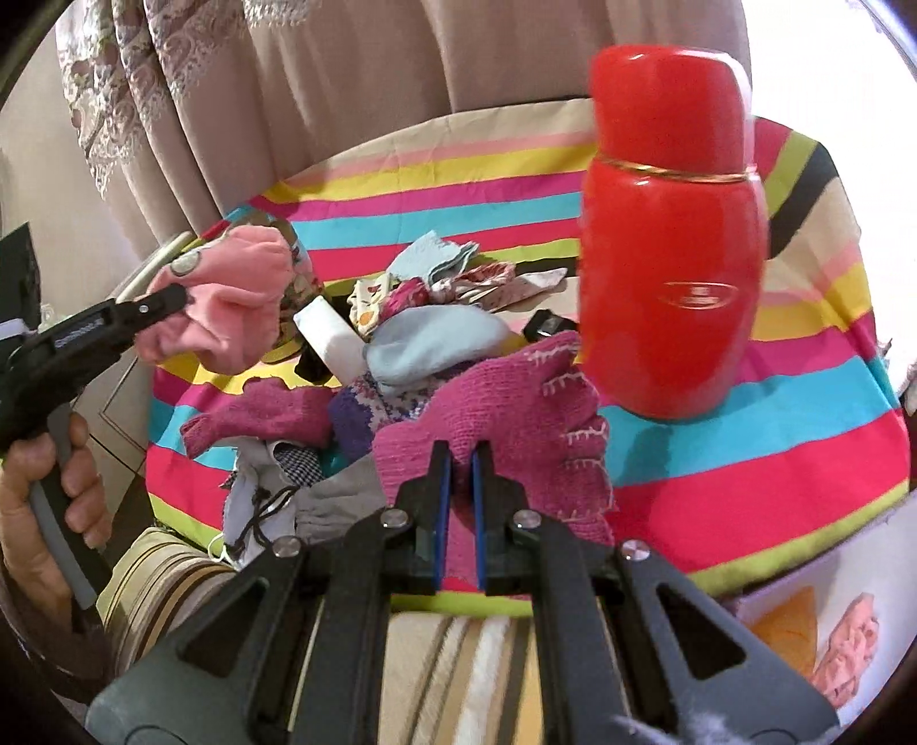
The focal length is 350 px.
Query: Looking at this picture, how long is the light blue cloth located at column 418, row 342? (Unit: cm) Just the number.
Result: 11.2
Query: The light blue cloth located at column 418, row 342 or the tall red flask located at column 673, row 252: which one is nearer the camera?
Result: tall red flask
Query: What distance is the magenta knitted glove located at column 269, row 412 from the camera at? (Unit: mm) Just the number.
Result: 265
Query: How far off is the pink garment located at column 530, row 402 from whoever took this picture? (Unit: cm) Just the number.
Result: 13.0
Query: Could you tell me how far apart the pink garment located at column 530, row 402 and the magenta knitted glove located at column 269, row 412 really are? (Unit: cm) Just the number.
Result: 23.5
